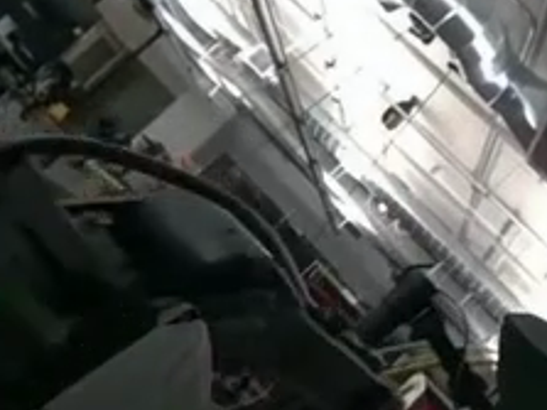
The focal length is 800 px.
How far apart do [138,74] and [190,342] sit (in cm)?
548.8

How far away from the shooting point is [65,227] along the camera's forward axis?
11.18 inches

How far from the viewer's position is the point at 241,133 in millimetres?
5612

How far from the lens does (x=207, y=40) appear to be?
560.1cm

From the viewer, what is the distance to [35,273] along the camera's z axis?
10.77 inches

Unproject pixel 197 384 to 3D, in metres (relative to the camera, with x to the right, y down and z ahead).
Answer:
(-0.009, 0.020, 0.090)

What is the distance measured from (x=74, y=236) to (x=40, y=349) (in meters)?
0.04

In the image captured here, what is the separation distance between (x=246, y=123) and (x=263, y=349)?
532.4 centimetres

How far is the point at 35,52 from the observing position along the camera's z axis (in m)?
4.30

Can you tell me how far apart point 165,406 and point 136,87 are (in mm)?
5487

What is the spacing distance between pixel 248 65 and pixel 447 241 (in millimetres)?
1877

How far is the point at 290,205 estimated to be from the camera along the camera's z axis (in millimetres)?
5698

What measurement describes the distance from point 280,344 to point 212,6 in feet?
17.89

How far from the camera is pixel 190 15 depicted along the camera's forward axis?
552.3 cm

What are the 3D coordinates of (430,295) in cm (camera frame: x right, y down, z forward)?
(24.3, 14.0, 122.5)

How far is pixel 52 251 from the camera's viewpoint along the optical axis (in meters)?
0.28

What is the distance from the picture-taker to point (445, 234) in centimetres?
557.9

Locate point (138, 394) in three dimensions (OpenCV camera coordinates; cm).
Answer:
(-1.3, 1.9, 7.8)
